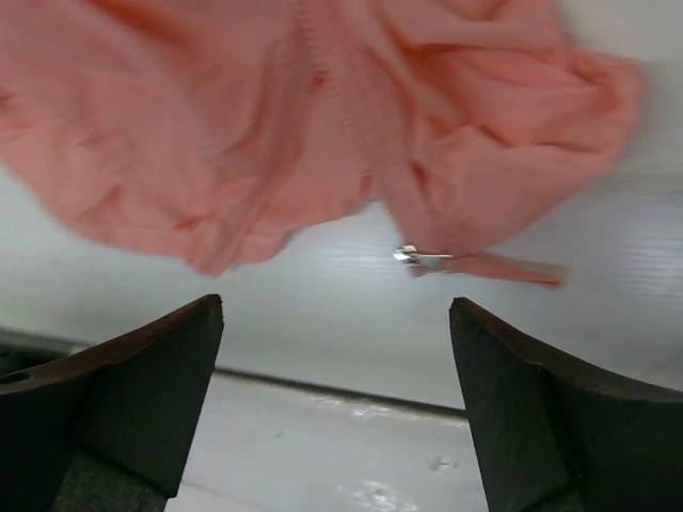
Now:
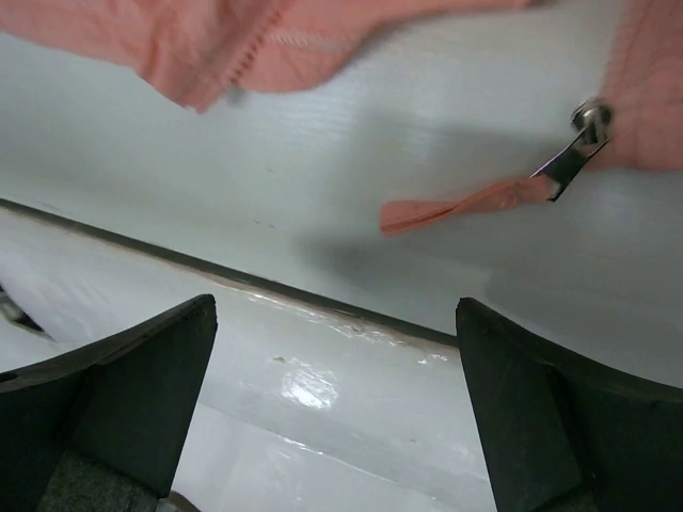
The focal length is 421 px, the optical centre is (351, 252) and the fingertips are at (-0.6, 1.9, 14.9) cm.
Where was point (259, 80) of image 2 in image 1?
[244, 258]
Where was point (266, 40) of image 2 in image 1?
[245, 239]
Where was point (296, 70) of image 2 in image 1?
[260, 252]
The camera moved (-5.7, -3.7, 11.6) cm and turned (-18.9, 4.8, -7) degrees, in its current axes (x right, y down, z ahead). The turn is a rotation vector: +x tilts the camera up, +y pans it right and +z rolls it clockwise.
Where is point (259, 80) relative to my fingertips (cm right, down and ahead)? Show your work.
Match in image 1: (244, 258)
Lens distortion: small
Corrected for the turn = (244, 258) rotated by (18.9, -4.8, 7) degrees = (207, 96)
Disparity in x = 207 - 259 = -52 px
Pixels from centre = 207 - 351 = -144 px
Depth = (focal length × move right - pixels from centre × move ahead) / disparity = (421 × (-5.7) - (-144) × 11.6) / (-52) = (-2399.7 - (-1670.4)) / (-52) = -729.3 / (-52) = 14.0 cm
Right of the camera = (x - centre x) × depth / focal length = (259 - 351) × 14.0 / 421 = -3.1 cm
Down from the camera = (y - centre y) × depth / focal length = (80 - 252) × 14.0 / 421 = -5.7 cm
Offset = (right, down, depth) - fingertips = (-3.1, -5.7, 14.0) - (-0.6, 1.9, 14.9) = (-2.5, -7.6, -0.9) cm
Would the fingertips close on that exact spot? no
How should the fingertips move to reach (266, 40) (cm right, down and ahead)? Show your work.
Match in image 1: (245, 239)
Lens distortion: small
Corrected for the turn = (245, 239) rotated by (18.9, -4.8, 7) degrees = (209, 74)
Disparity in x = 209 - 266 = -57 px
Pixels from centre = 209 - 351 = -142 px
Depth = (focal length × move right - pixels from centre × move ahead) / disparity = (421 × (-5.7) - (-142) × 11.6) / (-57) = (-2399.7 - (-1647.2)) / (-57) = -752.5 / (-57) = 13.2 cm
Right of the camera ≈ -2.7 cm
Down from the camera ≈ -6.8 cm
Offset = (right, down, depth) - fingertips = (-2.7, -6.8, 13.2) - (-0.6, 1.9, 14.9) = (-2.1, -8.7, -1.7) cm
Would the fingertips close on that exact spot? no
